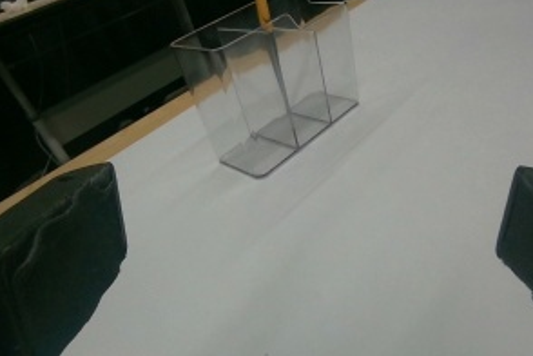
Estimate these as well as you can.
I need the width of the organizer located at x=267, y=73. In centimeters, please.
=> 13.2cm
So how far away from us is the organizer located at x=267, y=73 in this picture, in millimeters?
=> 270mm
